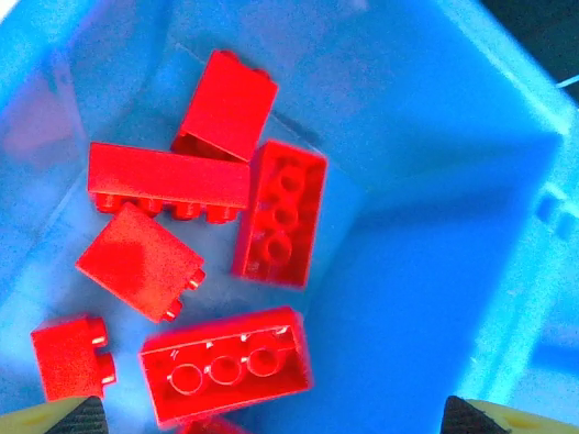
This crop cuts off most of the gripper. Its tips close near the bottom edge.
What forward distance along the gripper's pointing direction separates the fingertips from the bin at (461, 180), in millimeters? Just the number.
100
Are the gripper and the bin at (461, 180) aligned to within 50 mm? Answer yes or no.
No.
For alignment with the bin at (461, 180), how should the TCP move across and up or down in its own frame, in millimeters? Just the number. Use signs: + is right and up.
[74, 25]
